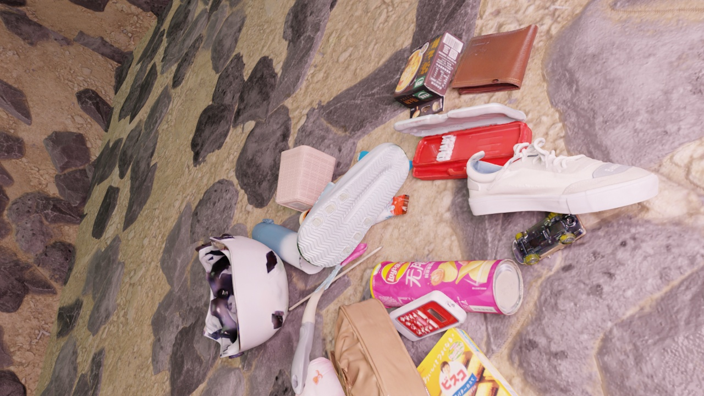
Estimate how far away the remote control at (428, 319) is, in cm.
68.5
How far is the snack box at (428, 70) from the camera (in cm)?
86.7
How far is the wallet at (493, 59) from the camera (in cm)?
79.6
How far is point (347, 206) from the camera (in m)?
0.806
